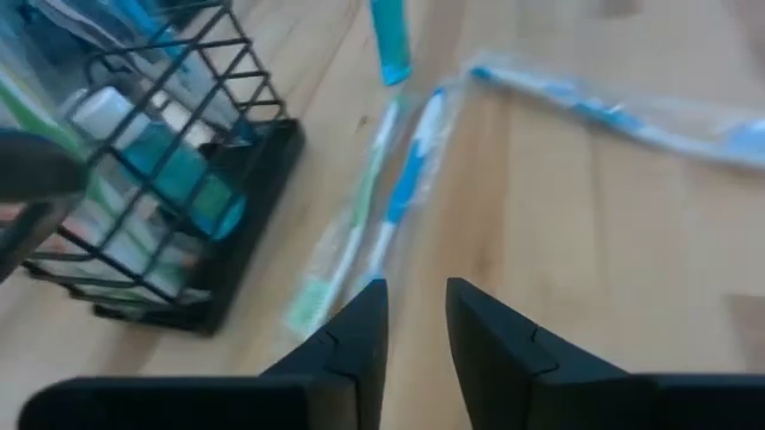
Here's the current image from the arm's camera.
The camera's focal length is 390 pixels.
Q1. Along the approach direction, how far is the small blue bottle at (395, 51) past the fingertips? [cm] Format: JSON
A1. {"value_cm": 21.0}

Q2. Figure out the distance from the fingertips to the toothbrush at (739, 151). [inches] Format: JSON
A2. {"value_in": 7.7}

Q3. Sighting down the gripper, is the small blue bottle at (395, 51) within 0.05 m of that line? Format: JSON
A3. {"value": false}

